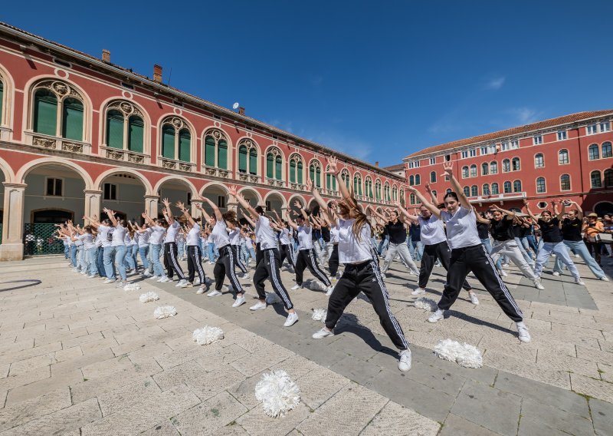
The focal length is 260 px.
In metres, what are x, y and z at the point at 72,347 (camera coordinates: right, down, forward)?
(-3.18, 1.75, 3.48)

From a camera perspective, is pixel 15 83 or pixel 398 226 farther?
pixel 15 83

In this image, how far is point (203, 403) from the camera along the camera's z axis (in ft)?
7.43

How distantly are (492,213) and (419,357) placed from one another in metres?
6.07

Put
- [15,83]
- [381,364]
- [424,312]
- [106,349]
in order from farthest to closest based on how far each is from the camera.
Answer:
[15,83] > [424,312] > [106,349] > [381,364]

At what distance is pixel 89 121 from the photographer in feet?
53.2

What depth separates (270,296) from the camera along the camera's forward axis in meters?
5.41

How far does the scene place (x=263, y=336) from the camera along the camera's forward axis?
144 inches

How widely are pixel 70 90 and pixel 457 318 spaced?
22595 mm

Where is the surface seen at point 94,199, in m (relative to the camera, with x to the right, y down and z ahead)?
(-13.16, -1.12, 15.94)

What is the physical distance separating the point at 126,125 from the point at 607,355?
75.9ft

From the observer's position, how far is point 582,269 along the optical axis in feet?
28.8

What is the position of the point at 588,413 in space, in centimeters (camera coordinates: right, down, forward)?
(225, 156, 205)

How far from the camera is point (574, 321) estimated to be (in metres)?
3.96

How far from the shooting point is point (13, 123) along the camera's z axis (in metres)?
13.8

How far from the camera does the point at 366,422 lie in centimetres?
200

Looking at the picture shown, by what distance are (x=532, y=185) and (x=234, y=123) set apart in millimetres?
42829

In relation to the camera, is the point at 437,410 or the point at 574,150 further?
the point at 574,150

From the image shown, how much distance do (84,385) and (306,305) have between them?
3.40 meters

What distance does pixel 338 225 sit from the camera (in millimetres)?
3504

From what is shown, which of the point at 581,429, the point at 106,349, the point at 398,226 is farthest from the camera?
the point at 398,226

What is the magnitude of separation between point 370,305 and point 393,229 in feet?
9.38

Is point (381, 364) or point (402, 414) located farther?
point (381, 364)
